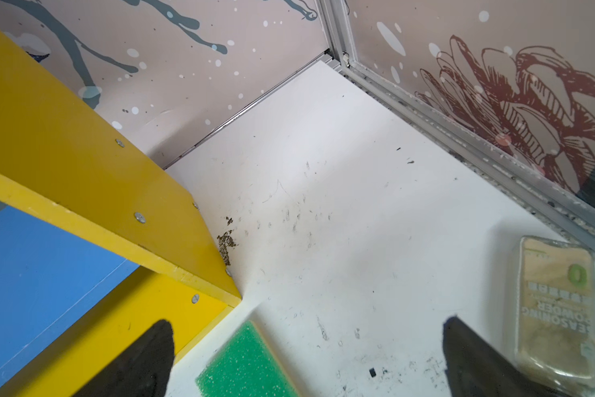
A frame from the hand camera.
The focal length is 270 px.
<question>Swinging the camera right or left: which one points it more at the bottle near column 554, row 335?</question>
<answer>right</answer>
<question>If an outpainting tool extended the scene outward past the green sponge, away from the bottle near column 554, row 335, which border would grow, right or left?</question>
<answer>left</answer>
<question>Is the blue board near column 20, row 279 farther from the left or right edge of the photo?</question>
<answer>right</answer>
